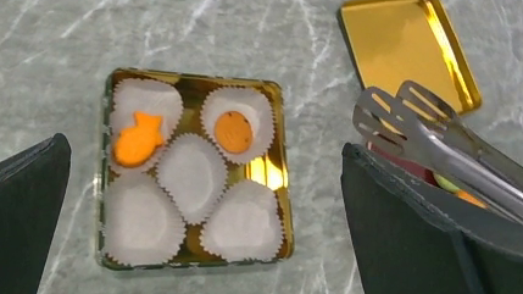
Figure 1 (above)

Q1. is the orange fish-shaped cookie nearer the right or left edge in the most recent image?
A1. left

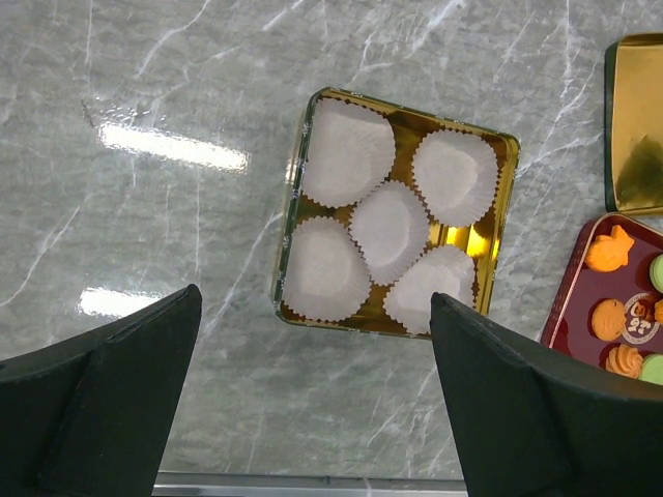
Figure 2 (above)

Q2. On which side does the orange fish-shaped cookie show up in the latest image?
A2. right

